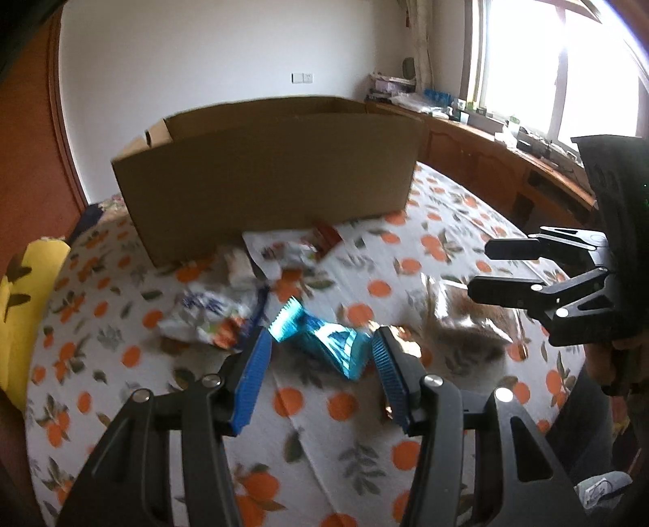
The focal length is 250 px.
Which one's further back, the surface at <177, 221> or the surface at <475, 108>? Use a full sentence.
As for the surface at <177, 221> and the surface at <475, 108>, the farther away is the surface at <475, 108>.
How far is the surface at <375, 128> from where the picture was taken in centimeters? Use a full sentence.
The camera sees the surface at <375, 128> at a depth of 20.6 centimeters.
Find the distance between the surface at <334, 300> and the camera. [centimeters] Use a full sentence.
The camera sees the surface at <334, 300> at a depth of 20.0 centimeters.
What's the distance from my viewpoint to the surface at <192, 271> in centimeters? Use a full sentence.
In this image, the depth of the surface at <192, 271> is roughly 21.7 centimeters.
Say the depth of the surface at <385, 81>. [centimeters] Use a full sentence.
Relative to the camera, the surface at <385, 81> sits at a depth of 157.3 centimeters.
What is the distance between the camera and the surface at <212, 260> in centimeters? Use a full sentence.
The surface at <212, 260> has a depth from the camera of 22.9 centimeters.
